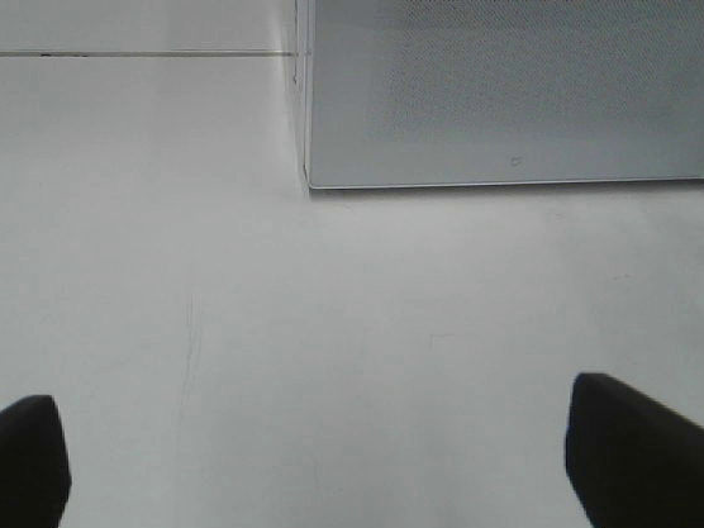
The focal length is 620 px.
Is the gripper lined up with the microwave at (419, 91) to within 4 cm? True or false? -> False
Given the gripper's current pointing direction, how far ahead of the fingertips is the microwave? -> ~37.8 cm
